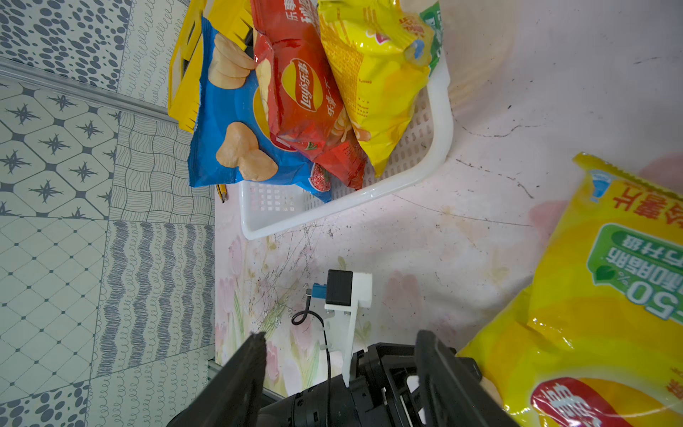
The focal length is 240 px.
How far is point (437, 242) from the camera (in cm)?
27.7
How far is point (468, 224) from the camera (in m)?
0.26
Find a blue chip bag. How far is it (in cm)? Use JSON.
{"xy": [226, 105], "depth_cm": 25.0}
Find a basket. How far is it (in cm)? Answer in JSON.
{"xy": [276, 208], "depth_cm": 43.0}
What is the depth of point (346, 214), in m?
0.38
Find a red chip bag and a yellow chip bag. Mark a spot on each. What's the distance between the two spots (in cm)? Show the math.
Red chip bag: at (309, 122), depth ≈ 19.6 cm
Yellow chip bag: at (378, 40), depth ≈ 14.1 cm
Difference in the image plane ≈ 5.4 cm
Depth difference = 19.6 − 14.1 = 5.5 cm
Straight-line distance = √(difference in the image plane² + depth difference²) = √(5.4² + 5.5²) = 7.7 cm
